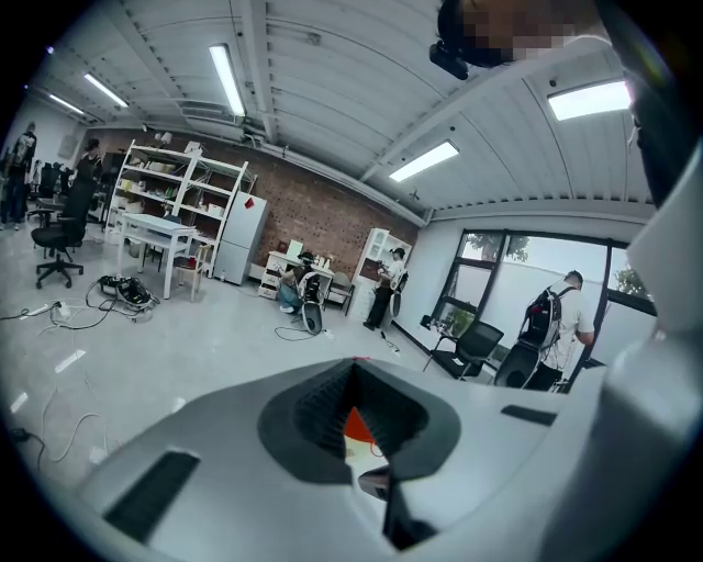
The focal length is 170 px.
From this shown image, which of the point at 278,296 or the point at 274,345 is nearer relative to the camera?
the point at 274,345

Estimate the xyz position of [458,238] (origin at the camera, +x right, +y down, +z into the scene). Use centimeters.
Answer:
(208.0, -81.3, 289.5)

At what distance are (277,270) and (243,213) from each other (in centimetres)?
105.2

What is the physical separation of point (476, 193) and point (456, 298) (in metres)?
1.83

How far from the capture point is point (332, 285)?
3.30m

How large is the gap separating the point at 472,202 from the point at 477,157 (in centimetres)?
113.8

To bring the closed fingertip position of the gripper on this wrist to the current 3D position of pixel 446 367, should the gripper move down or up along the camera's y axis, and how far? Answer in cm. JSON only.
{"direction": "down", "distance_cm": 83.3}

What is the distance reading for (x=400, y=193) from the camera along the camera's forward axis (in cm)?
325.0

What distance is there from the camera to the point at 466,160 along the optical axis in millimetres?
1592

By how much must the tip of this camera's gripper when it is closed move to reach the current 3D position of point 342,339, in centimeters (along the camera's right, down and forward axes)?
(-15.3, 75.4, 203.8)

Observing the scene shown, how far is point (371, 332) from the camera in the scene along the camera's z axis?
2.82m

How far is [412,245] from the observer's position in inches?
153.79

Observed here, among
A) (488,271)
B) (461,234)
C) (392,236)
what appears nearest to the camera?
(488,271)

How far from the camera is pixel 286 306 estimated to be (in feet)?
7.52

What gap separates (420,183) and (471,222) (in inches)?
48.74

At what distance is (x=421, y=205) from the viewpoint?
342.9 centimetres

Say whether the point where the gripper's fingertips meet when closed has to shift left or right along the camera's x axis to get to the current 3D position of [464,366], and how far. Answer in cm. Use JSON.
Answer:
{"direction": "right", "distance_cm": 117.8}

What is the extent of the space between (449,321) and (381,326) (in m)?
1.31

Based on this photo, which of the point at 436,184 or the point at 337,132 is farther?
the point at 436,184

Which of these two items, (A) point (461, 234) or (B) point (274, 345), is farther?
(A) point (461, 234)

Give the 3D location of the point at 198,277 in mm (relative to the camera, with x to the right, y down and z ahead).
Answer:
(-2311, -41, 1946)

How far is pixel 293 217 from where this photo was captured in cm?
294.6

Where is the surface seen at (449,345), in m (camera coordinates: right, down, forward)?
(1.590, 1.077, 2.394)

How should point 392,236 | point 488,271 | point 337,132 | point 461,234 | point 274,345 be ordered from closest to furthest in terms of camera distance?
point 274,345, point 337,132, point 488,271, point 461,234, point 392,236

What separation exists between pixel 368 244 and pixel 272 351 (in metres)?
2.64

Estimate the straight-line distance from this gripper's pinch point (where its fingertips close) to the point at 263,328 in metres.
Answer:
1.90

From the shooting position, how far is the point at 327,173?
265.0 cm
